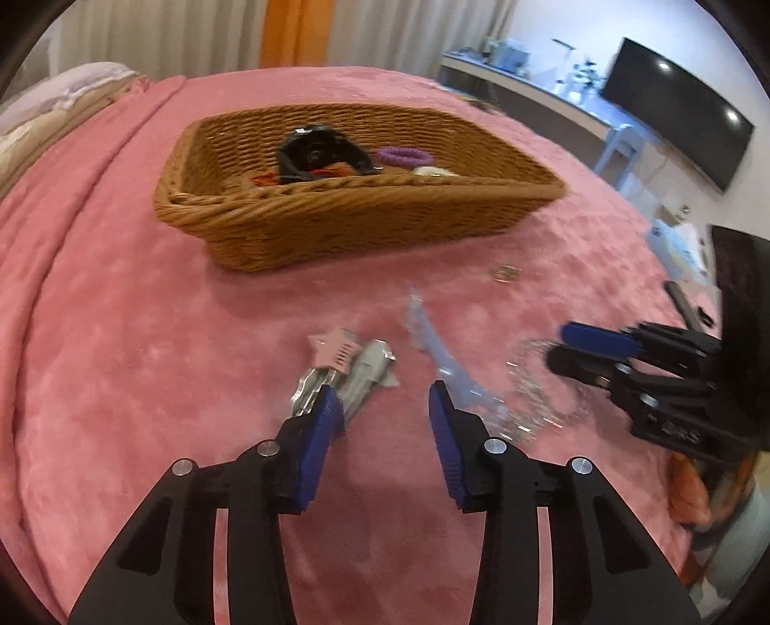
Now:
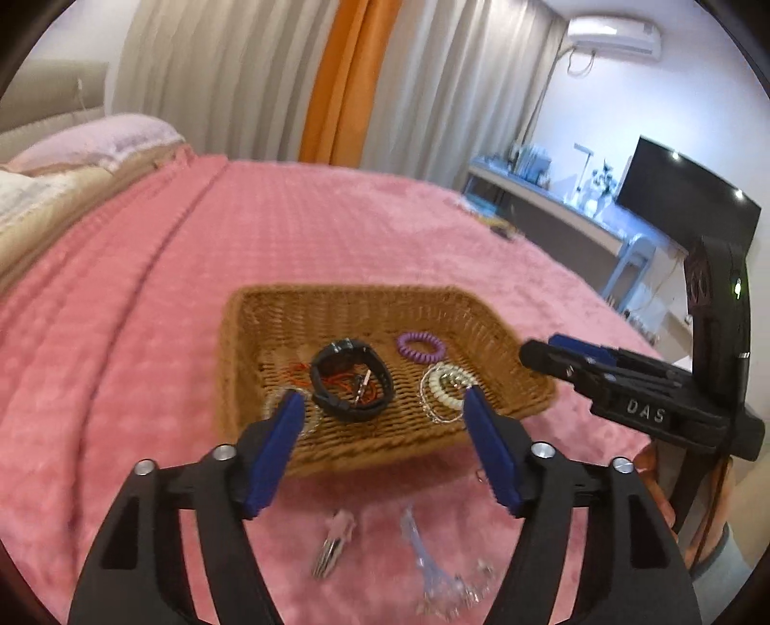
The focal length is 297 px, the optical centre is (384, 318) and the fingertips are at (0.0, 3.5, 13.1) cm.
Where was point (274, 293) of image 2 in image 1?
[236, 117]
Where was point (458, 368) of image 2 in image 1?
[448, 171]
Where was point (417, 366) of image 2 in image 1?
[402, 168]
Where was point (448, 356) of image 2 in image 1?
[436, 163]
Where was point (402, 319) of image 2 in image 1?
[382, 135]
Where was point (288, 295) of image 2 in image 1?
[252, 117]
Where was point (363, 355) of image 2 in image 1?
[338, 149]
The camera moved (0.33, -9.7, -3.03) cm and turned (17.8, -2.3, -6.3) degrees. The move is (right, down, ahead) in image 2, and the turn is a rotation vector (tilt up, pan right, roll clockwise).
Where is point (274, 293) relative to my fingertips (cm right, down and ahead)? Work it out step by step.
Same point in image 1: (236, 117)
Lens distortion: too large to triangulate
Depth ≈ 27.4 cm
Right of the camera ≈ -10.7 cm
Down from the camera ≈ -2.4 cm
From the fingertips = (right, down, depth) - fingertips = (-10.7, -2.4, 27.4) - (0.0, 3.5, 13.1) = (-10.7, -5.9, 14.3) cm
Between the fingers? no
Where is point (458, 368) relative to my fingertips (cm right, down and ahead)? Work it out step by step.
Same point in image 1: (448, 171)
Lens distortion: too large to triangulate
Depth ≈ 29.6 cm
Right of the camera ≈ 7.6 cm
Down from the camera ≈ 5.2 cm
From the fingertips = (right, down, depth) - fingertips = (7.6, 5.2, 29.6) - (0.0, 3.5, 13.1) = (7.6, 1.7, 16.5) cm
Between the fingers? no
